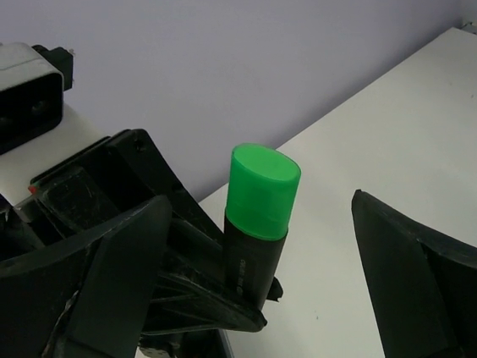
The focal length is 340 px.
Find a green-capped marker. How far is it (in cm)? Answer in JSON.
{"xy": [264, 176], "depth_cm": 11.7}
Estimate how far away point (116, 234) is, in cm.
9.8
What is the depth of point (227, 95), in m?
0.62
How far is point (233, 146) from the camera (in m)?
0.69
